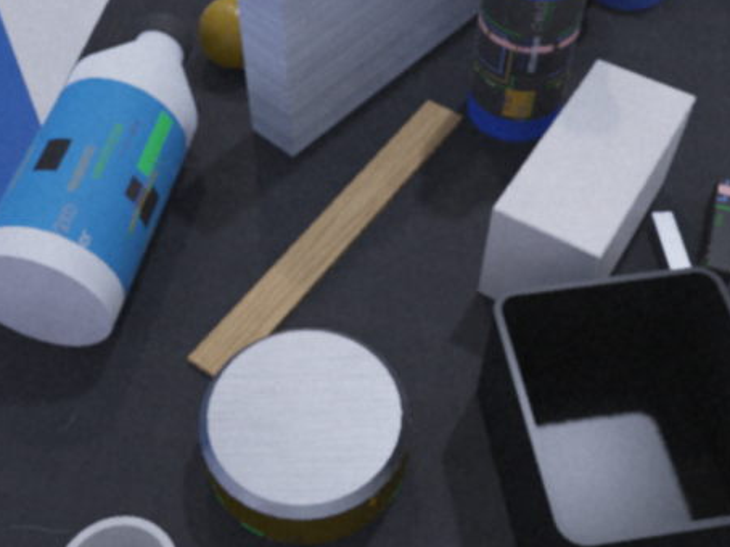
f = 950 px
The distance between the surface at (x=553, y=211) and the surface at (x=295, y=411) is 13.8 centimeters.
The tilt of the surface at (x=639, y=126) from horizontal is 0°.
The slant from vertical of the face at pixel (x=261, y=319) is 90°.
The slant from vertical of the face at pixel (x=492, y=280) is 0°.
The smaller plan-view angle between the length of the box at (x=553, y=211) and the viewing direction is 31°.
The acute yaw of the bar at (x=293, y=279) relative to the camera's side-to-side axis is 55°.
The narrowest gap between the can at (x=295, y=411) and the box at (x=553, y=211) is 7.2 centimeters.
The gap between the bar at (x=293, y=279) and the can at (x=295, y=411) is 0.7 centimeters.
